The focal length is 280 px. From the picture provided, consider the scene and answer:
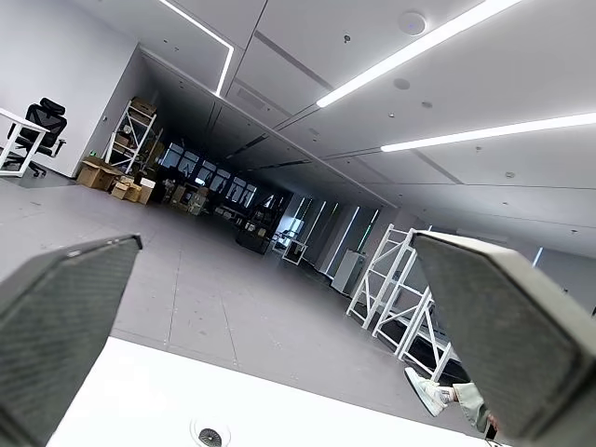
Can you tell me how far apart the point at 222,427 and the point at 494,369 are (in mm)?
402

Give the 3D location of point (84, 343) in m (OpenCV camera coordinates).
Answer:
(-0.049, 0.025, 0.066)

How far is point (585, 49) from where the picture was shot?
5.372 feet

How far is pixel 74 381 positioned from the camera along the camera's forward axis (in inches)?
2.50

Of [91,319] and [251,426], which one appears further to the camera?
[251,426]

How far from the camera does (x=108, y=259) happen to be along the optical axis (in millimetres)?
72

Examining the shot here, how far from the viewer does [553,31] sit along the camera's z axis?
163.9 centimetres

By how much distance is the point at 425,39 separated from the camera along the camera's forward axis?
6.611 ft

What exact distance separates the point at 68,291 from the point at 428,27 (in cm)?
254.5

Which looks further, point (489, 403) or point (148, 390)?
point (148, 390)

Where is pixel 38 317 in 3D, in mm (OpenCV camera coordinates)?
(-48, 16, 53)

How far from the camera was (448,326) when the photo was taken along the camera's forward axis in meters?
0.078

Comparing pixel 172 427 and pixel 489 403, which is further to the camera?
pixel 172 427

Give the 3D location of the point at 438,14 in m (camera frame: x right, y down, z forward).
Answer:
(0.927, -1.427, 1.819)

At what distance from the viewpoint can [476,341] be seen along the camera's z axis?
68 mm

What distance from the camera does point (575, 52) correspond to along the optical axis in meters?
1.681

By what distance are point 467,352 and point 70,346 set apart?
0.307 ft

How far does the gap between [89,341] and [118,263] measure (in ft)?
0.068

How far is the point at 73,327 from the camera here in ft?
0.204

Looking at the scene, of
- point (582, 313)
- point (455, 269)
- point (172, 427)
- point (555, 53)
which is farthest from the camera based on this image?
point (555, 53)

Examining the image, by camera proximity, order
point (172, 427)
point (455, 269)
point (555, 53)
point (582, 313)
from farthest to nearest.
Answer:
1. point (555, 53)
2. point (172, 427)
3. point (455, 269)
4. point (582, 313)

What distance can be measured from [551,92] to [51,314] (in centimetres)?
289.8
